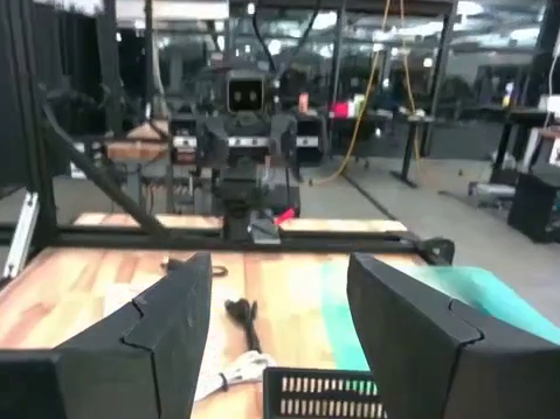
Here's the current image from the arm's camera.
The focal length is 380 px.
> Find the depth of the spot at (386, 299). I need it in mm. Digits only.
85
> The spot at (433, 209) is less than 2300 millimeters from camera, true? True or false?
False
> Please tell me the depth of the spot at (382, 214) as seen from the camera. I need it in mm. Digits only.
3251
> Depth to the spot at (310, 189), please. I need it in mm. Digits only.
3755
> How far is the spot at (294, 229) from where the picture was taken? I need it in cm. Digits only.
84.3
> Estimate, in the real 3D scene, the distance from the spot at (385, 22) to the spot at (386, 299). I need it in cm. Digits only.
495.3
